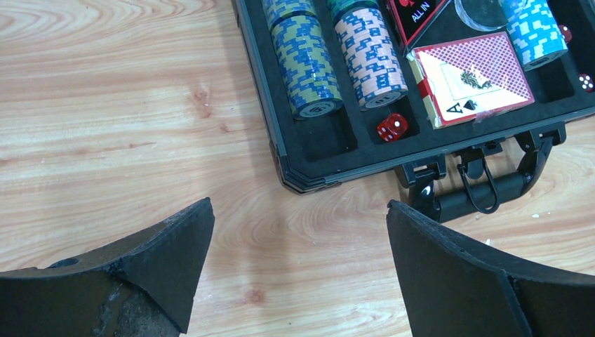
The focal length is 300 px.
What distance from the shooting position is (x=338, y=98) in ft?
0.699

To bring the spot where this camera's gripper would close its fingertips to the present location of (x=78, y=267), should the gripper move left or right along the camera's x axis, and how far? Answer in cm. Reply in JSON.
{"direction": "left", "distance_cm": 4.9}

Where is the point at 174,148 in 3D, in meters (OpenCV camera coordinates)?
(-0.107, -0.019, 0.253)

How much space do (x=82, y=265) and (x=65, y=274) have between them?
12 millimetres

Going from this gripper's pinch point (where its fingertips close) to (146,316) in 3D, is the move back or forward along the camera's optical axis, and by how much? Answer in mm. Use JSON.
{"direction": "back", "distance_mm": 65}

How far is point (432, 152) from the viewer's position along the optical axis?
0.229m

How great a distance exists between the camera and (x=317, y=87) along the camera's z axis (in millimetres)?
208

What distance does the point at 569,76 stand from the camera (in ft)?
0.865

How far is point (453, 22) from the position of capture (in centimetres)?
25.5

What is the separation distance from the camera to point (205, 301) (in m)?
0.233

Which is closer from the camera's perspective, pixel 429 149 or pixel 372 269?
pixel 429 149

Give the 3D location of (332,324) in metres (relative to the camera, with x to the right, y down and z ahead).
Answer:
(0.024, 0.123, 0.244)

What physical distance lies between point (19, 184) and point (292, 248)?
216 mm

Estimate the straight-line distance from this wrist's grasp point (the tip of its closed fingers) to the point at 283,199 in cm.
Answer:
11.0

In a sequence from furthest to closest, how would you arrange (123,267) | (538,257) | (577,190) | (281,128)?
(577,190) > (538,257) > (281,128) > (123,267)

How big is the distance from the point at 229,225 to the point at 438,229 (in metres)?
0.179

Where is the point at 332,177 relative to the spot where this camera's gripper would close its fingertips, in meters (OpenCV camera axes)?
(0.022, -0.013, 0.066)

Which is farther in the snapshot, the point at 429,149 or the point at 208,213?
the point at 429,149

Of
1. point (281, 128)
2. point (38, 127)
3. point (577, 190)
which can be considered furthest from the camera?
point (577, 190)

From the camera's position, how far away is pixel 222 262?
0.241 meters

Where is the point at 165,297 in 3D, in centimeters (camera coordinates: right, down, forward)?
(-4.4, 4.0, 9.6)

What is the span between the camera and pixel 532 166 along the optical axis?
26.6 cm

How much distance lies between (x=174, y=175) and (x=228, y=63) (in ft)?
0.367

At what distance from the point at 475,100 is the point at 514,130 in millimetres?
46

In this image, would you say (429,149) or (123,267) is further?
(429,149)

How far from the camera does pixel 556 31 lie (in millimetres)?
248

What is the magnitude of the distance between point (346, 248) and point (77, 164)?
0.229 meters
